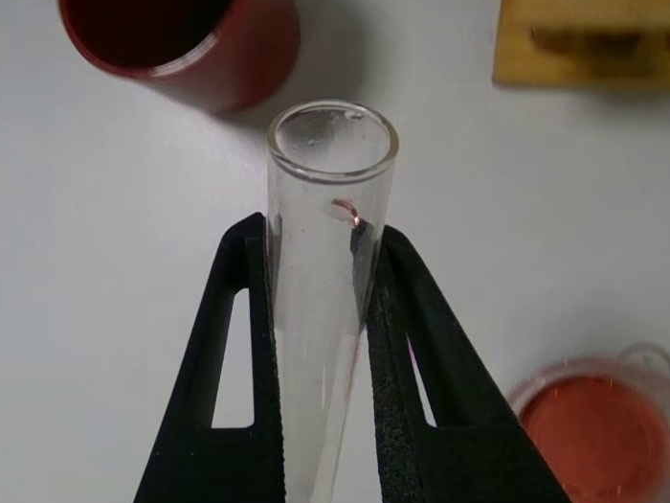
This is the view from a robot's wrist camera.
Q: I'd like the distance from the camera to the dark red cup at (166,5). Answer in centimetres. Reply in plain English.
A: In this image, the depth of the dark red cup at (166,5) is roughly 28.9 cm.
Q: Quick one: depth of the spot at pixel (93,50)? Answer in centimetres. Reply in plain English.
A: Relative to the camera, the spot at pixel (93,50) sits at a depth of 23.3 cm.
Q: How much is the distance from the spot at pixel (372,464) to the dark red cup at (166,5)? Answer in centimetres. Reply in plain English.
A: As the crow flies, the spot at pixel (372,464) to the dark red cup at (166,5) is 24.1 cm.
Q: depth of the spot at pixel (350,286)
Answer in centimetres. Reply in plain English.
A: From the viewpoint of this photo, the spot at pixel (350,286) is 11.6 cm away.
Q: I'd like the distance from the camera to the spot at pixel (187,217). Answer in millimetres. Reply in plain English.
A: The depth of the spot at pixel (187,217) is 319 mm.
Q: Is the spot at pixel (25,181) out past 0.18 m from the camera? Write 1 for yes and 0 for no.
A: 1
